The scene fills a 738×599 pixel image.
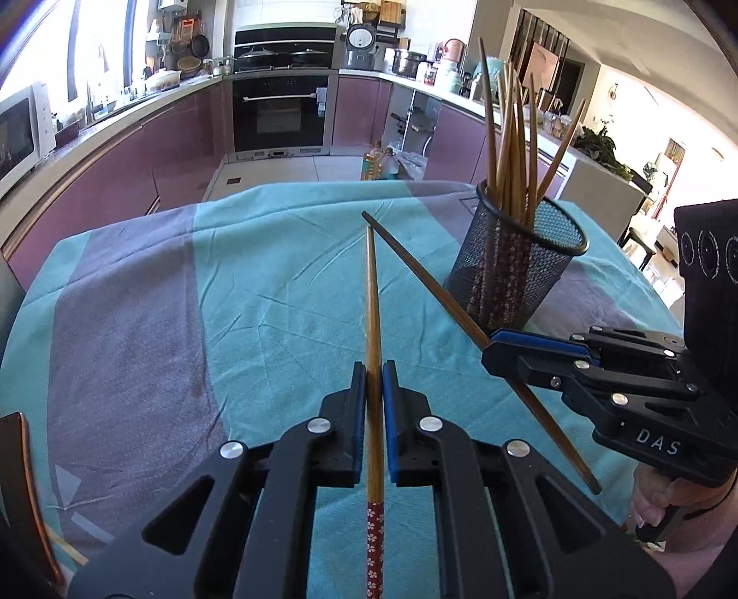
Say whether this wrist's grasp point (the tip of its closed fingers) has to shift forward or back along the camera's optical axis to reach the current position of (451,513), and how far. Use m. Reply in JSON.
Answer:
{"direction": "back", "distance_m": 0.085}

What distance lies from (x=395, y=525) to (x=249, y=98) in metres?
2.52

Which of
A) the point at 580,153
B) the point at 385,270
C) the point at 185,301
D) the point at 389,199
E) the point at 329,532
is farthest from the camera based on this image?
the point at 580,153

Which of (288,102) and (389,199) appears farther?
(288,102)

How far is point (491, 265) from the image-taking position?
17.5 centimetres

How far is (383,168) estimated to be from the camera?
1.75m

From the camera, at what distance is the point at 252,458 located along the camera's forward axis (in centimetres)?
6.4

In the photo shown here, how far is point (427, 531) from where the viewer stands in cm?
11.0

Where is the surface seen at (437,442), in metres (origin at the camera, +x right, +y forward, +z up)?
(0.017, 0.069, -0.039)

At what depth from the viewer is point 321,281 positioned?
0.719ft

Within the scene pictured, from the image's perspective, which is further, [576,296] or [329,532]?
[576,296]

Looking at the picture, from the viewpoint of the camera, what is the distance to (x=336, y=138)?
2.19m

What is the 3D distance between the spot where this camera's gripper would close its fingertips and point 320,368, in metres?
0.05

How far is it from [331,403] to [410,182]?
1.055ft

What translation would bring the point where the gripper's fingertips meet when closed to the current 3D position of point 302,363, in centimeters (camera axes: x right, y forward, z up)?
(-4.4, 4.0, -0.6)

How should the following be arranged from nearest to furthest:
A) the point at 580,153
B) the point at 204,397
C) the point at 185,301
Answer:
the point at 204,397, the point at 185,301, the point at 580,153

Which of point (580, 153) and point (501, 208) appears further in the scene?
point (580, 153)

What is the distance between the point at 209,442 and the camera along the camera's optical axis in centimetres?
12.5

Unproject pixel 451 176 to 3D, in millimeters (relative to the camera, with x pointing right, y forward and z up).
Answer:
(371, 1224, 581)

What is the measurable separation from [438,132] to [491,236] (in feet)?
4.52

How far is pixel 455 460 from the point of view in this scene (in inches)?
2.40

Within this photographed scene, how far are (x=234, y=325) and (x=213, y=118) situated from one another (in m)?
2.25

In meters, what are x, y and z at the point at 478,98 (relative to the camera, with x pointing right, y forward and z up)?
(0.525, 1.088, 1.002)

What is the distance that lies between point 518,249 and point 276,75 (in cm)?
241.2

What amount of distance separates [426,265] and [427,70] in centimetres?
194.2

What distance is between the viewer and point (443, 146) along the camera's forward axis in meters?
1.24

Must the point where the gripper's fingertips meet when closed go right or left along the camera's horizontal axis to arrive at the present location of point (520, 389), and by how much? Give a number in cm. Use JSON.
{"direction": "right", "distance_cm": 7.9}
